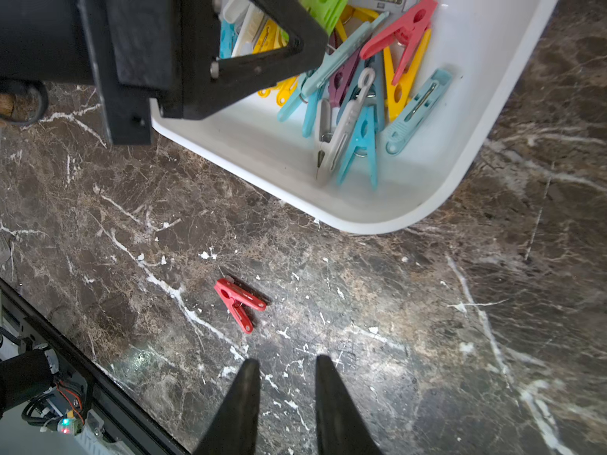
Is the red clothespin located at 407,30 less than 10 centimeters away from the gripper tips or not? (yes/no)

No.

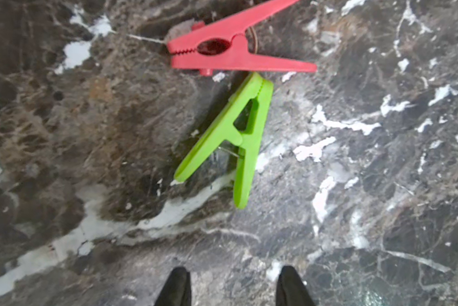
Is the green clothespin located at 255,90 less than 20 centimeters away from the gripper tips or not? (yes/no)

Yes.

